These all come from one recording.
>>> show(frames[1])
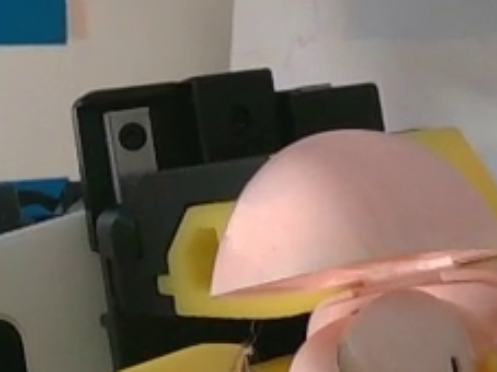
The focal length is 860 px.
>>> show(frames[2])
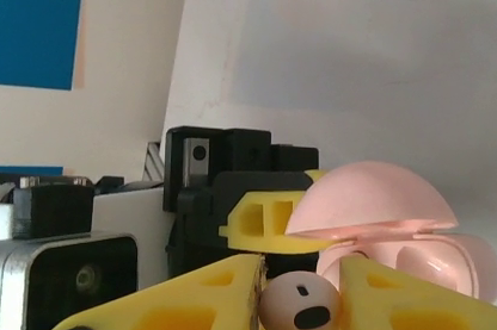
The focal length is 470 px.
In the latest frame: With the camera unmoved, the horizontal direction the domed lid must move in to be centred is left.
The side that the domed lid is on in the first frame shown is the right.
